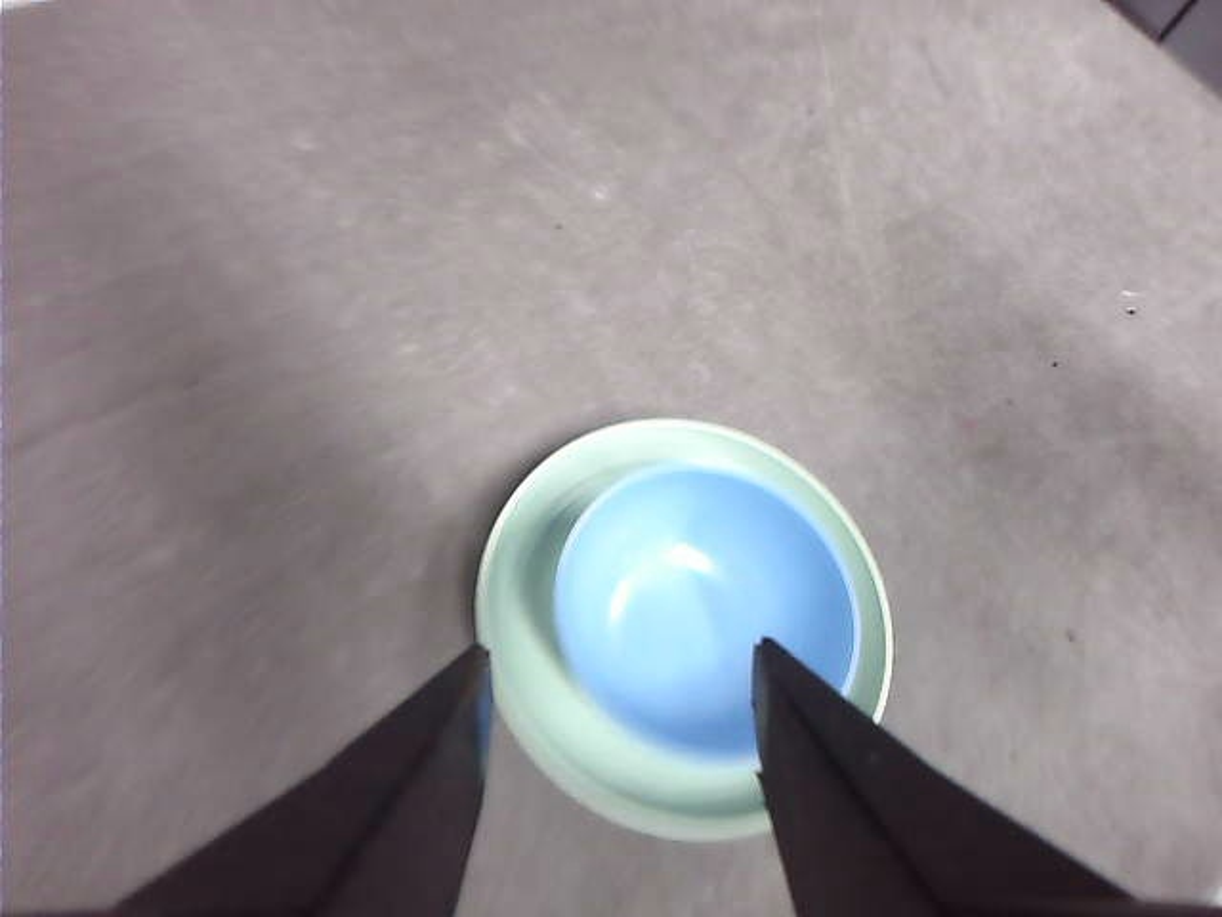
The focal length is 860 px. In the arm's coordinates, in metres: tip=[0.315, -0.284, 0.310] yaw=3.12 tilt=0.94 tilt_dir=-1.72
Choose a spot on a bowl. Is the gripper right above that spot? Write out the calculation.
Bowl: pixel (697, 602)
Spot straight below the gripper: (508, 898)
Gap right in the image ≈ 0.083 m
Gap up in the image ≈ 0.132 m
Image right, in the arm's axes = (cos(yaw), sin(yaw)) = (cos(3.12), sin(3.12)) = (-1.000, 0.022)
Image up, in the arm's axes = (-sin(yaw), cos(yaw)) = (-0.022, -1.000)
Move = gap right × image right + gap up × image up = 0.083 × (-1.000, 0.022) + 0.132 × (-0.022, -1.000) = (-0.086, -0.130) m
Goal = tip + move = (0.315, -0.284) + (-0.086, -0.130) = (0.229, -0.414) m
Length of the move = √((-0.086)² + (-0.130)²) = 0.156 m
Lined up (within 0.02 m)? 0.156 ≥ 0.02, so no
